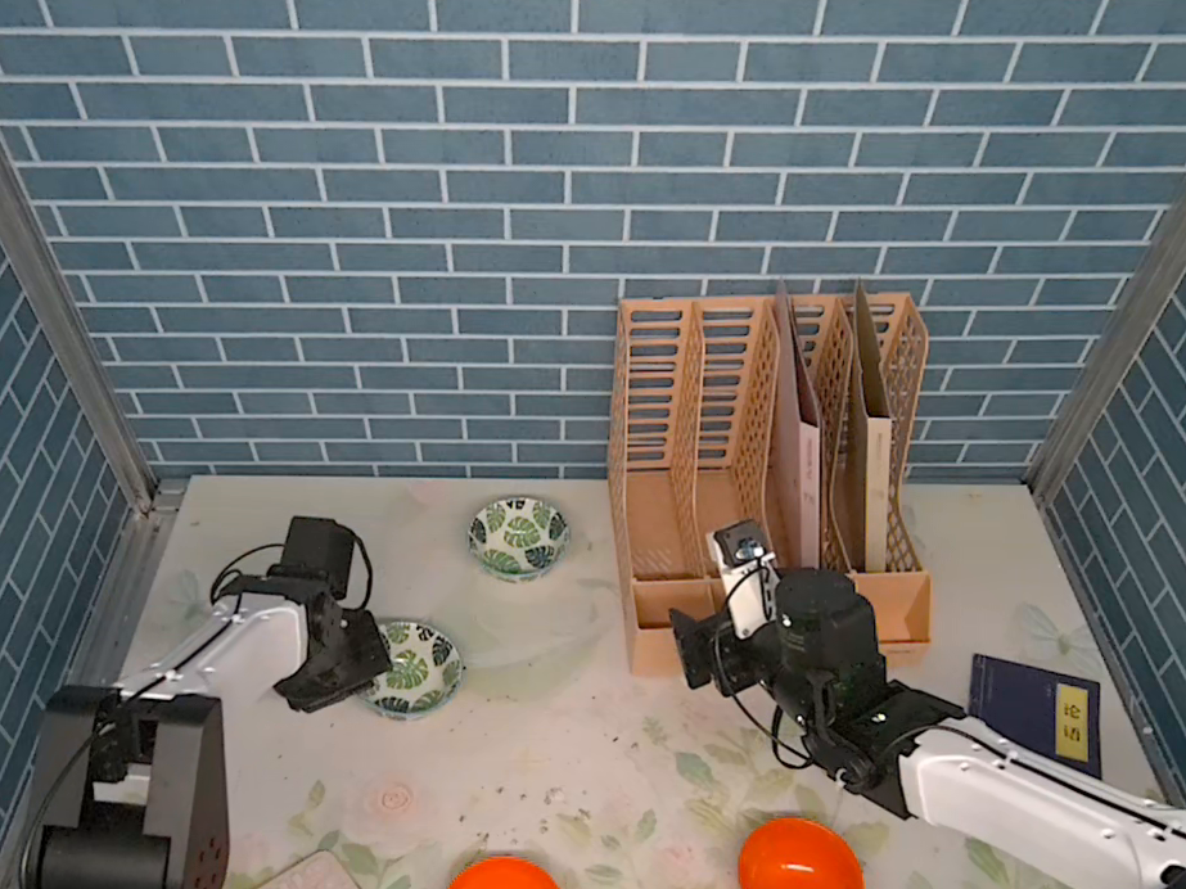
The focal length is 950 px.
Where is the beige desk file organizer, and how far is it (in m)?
(733, 414), 1.167 m
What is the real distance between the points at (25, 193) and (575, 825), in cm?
84.3
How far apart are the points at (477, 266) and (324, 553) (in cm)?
40.4
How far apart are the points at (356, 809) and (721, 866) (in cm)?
36.5
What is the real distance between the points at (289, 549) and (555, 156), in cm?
47.0
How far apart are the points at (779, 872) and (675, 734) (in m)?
0.188
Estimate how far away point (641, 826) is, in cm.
93.9
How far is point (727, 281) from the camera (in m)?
1.043
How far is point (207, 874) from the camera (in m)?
0.528
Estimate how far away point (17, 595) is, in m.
0.994
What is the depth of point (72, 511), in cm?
111.1
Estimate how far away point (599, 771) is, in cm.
98.1
